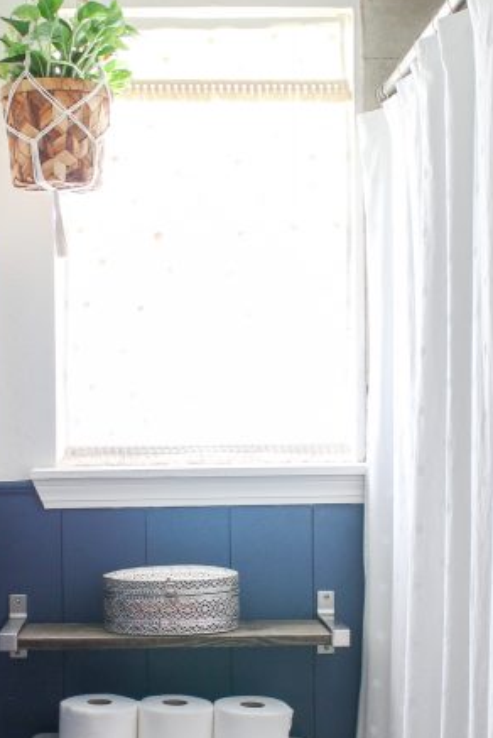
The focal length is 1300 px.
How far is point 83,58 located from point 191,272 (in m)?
0.55

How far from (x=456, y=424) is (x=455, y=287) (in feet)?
0.65

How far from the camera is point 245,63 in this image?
271 centimetres

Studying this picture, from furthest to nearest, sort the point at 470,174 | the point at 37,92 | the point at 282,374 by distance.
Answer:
1. the point at 282,374
2. the point at 37,92
3. the point at 470,174

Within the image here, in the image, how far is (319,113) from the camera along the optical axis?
271cm

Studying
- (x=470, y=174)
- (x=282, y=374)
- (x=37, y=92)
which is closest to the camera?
(x=470, y=174)

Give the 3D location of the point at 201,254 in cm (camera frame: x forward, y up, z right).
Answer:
(268, 23, -9)

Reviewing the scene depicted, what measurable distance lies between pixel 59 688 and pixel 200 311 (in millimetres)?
805

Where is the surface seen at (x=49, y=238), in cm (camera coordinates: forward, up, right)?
(260, 26, -39)

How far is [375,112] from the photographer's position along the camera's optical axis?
2.51 metres

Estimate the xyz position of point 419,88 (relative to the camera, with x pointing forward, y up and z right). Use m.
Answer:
(2.09, 0.44, 0.27)

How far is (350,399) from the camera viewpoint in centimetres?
266

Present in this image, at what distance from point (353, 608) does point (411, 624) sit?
533 mm

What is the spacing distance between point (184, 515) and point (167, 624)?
28 cm

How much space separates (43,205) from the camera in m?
2.60

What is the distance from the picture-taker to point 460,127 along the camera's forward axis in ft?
6.13

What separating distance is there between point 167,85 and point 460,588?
1306 millimetres

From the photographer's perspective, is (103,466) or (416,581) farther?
(103,466)

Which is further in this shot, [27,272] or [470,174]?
[27,272]

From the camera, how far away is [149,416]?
265cm

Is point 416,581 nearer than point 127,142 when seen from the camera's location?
Yes

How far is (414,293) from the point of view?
6.97ft

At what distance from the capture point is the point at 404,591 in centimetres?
218
